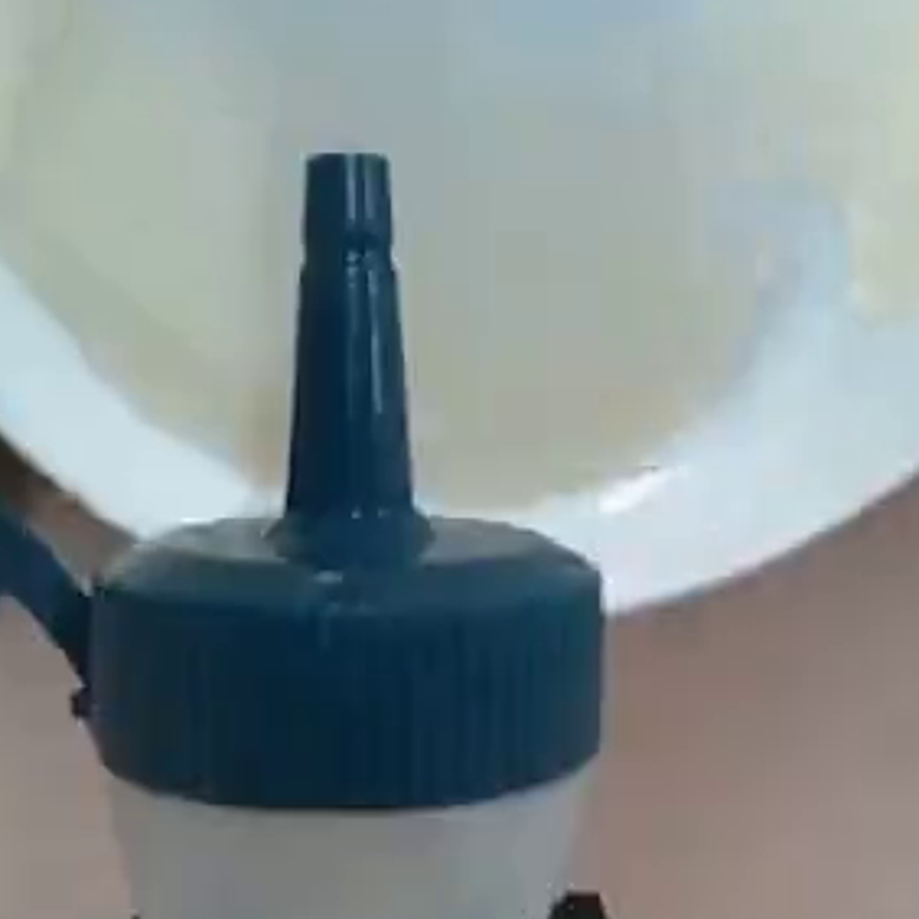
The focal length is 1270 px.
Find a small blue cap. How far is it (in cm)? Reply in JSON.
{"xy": [353, 650], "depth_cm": 9.1}
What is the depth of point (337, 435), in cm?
10.8
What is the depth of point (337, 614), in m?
0.091
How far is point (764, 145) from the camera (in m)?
0.187
